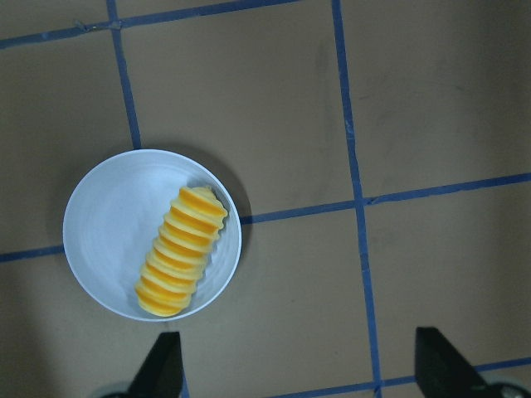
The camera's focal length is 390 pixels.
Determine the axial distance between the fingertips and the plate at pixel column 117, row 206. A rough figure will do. 30 cm
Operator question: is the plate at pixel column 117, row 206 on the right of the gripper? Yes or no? No
